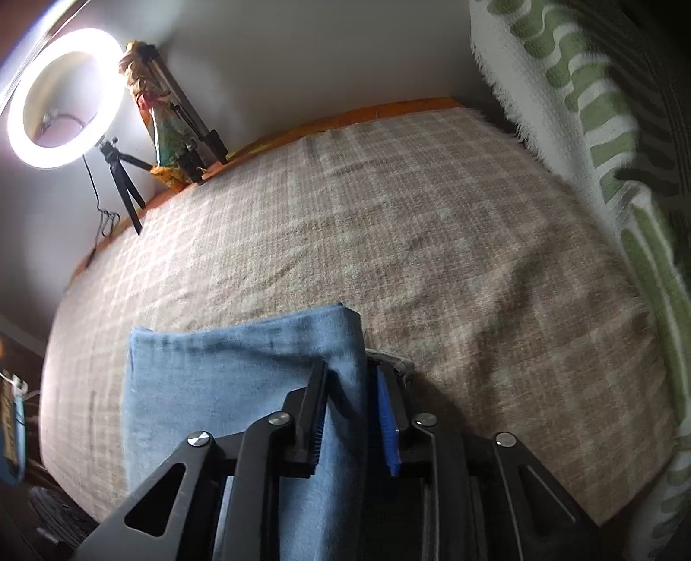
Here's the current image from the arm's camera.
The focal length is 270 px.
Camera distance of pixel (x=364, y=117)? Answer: 38.5 centimetres
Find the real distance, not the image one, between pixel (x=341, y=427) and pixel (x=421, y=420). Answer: 4.5 centimetres
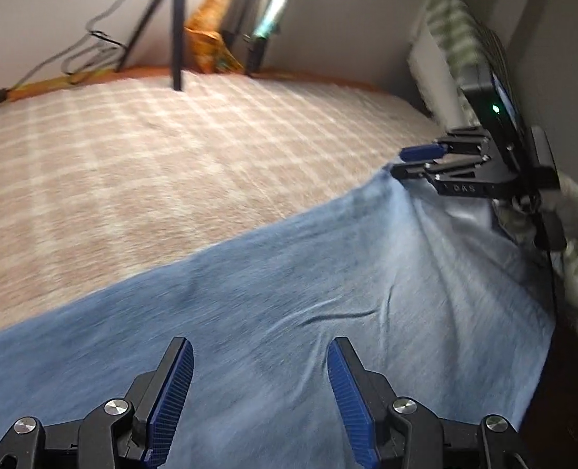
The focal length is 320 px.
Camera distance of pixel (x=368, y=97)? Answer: 63.4 centimetres
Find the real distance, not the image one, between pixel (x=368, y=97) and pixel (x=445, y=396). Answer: 61.9 centimetres
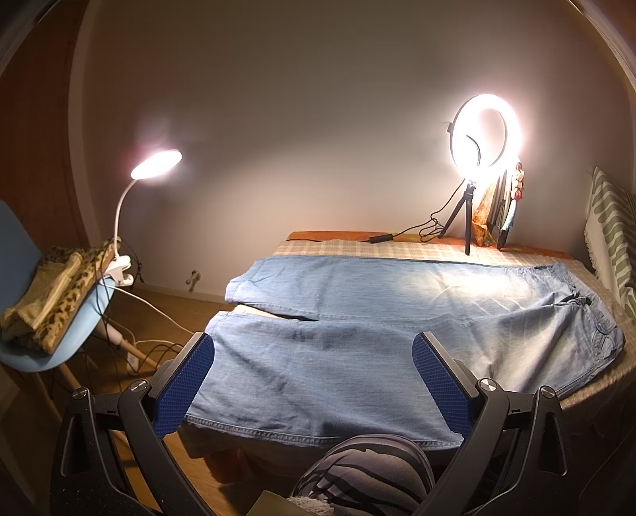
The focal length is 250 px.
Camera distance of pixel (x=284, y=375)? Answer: 29.0 centimetres
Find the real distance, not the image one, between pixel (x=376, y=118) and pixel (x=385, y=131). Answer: 4.2 centimetres
